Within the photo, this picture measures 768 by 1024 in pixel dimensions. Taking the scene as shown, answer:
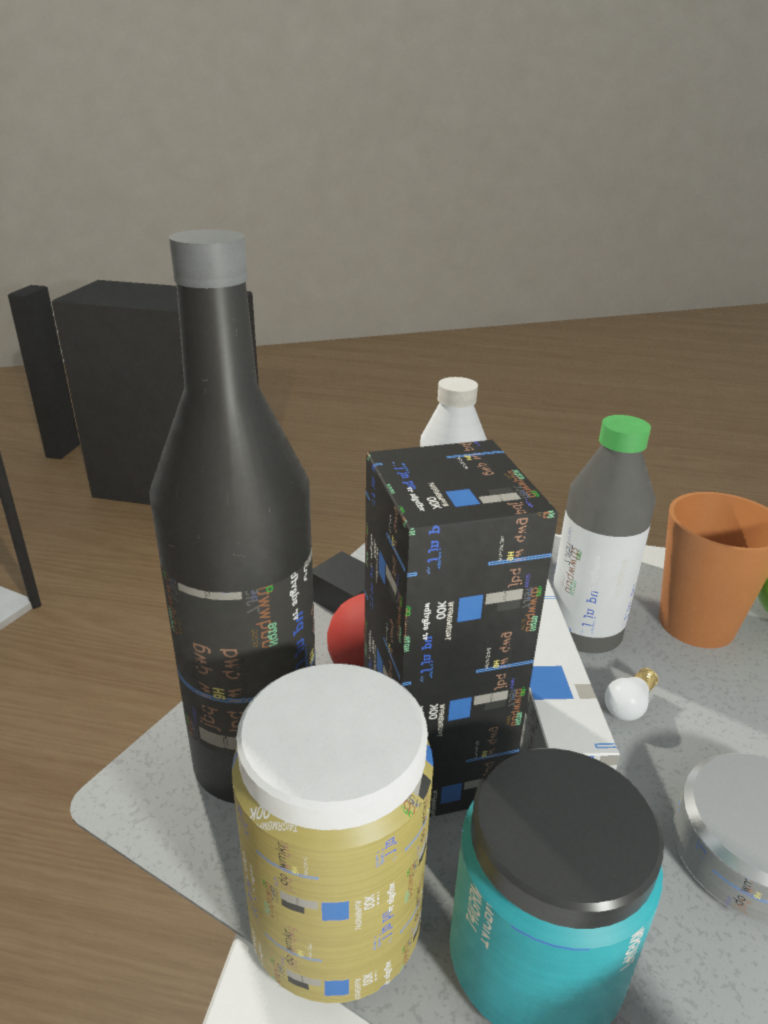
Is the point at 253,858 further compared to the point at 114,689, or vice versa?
the point at 114,689

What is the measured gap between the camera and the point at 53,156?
2.52m

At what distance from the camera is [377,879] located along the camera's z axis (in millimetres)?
289

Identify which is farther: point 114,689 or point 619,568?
point 114,689

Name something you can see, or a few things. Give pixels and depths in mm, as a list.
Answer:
- bottle (228, 514): 327 mm
- bulb (630, 694): 470 mm

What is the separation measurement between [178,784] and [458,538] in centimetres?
23.9

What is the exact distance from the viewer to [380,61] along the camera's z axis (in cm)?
269.7

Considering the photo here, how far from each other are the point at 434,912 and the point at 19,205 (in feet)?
9.26

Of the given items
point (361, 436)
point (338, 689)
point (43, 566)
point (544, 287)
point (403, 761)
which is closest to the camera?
point (403, 761)

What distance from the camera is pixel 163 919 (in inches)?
39.45

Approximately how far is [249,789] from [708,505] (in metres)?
0.42

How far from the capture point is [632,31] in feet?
9.63

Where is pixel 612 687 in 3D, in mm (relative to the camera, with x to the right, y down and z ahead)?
(147, 113, 478)

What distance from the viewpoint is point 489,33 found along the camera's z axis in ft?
9.09

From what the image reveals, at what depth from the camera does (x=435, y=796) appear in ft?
1.34

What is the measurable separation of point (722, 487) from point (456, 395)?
1.78m

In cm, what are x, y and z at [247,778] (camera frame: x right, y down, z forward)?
(-5.2, 10.1, 28.2)

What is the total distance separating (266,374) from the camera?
2.78 m
